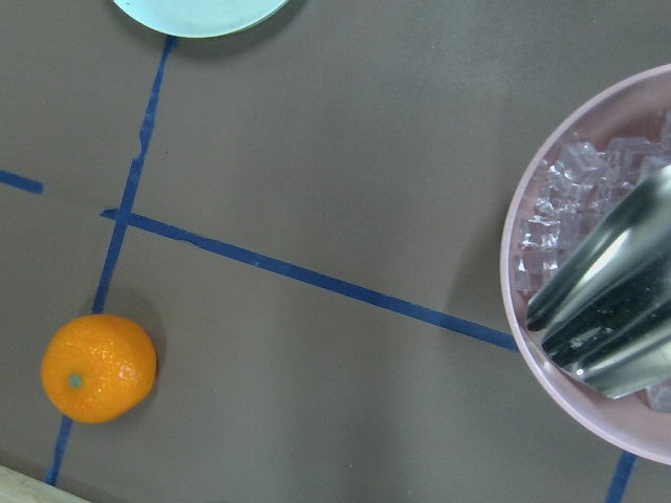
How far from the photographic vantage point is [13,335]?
1.301 ft

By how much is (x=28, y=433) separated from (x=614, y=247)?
451 millimetres

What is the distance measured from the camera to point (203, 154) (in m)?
0.368

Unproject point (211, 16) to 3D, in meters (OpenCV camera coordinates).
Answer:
(-0.093, -0.173, 0.359)

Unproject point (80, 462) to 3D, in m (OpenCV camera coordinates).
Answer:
(-0.208, 0.173, 0.391)

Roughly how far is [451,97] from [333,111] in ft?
0.276

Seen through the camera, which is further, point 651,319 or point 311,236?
point 311,236

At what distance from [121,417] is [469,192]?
1.051 feet

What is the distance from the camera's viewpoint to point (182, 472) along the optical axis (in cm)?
38.0

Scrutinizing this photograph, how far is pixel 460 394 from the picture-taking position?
1.143 ft

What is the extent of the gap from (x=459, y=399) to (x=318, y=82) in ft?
0.828

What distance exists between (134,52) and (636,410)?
0.422m

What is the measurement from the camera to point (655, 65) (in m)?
0.324

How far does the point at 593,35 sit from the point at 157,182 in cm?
33.0

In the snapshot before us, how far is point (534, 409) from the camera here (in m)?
0.342

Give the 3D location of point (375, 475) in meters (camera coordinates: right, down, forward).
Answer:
(0.029, 0.167, 0.359)

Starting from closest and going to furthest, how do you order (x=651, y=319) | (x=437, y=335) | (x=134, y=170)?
(x=651, y=319)
(x=437, y=335)
(x=134, y=170)

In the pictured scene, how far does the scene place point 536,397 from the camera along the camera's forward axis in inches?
13.44

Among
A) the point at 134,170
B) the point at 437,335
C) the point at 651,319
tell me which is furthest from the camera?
the point at 134,170

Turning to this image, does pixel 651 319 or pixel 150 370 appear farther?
pixel 150 370

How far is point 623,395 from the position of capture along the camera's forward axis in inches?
11.36

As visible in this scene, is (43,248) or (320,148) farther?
(43,248)

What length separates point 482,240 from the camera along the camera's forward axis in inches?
13.49
